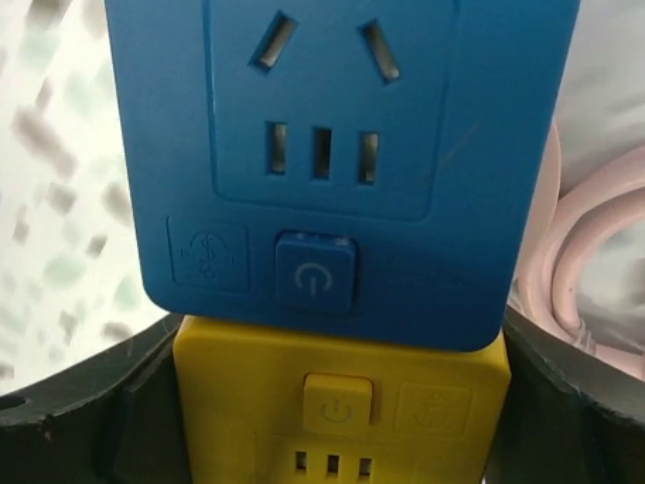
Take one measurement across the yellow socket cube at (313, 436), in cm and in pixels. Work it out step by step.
Physical size ~ 5.6 cm
Endpoints: (186, 430), (489, 446)
Size in the image = sqrt((489 - 186)**2 + (446 - 430)**2) = 303 px
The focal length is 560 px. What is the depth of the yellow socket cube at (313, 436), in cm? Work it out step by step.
Depth = focal length * physical size / size in the image = 560 * 5.6 / 303 = 10.3 cm
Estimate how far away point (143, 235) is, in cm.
8.4
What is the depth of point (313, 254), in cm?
7.9
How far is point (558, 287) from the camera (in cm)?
18.1
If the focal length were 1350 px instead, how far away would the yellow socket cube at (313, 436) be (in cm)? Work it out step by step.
Depth = focal length * physical size / size in the image = 1350 * 5.6 / 303 = 25.0 cm
